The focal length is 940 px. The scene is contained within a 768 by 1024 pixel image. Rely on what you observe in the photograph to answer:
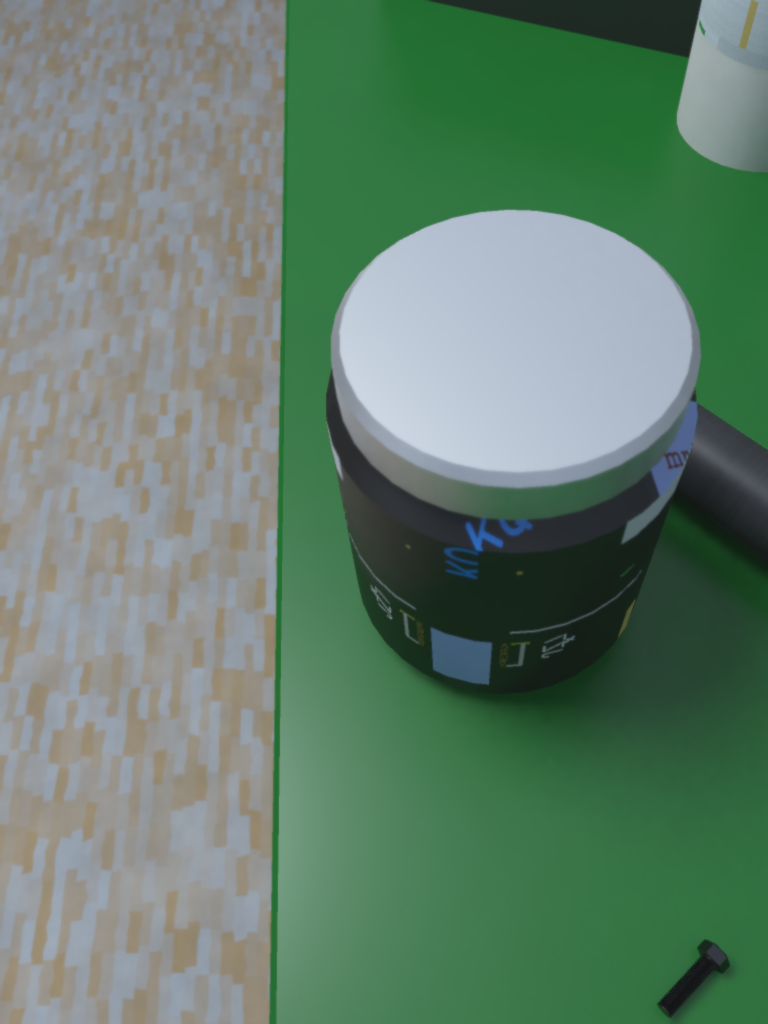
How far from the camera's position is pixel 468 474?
0.550 feet

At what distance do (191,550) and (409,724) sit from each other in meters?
1.017

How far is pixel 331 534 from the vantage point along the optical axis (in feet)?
0.915

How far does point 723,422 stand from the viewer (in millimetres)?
262

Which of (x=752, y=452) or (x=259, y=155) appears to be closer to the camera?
(x=752, y=452)

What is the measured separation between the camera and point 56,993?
0.960 meters

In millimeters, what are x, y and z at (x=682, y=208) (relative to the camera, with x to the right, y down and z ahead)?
(109, -111, 342)

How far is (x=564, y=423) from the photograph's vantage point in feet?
0.561

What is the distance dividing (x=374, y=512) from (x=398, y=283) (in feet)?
0.155

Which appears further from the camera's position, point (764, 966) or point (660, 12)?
point (660, 12)

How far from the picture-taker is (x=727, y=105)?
33.5cm

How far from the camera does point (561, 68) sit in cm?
39.2

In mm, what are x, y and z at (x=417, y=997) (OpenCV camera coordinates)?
(8, 110, 212)

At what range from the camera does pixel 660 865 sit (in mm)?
224

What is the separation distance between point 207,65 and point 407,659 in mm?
1831

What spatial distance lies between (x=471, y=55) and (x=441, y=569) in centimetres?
29.5

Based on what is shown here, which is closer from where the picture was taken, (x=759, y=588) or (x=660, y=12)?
(x=759, y=588)

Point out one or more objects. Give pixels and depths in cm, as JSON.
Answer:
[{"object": "bolt", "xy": [694, 976], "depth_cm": 20.7}]
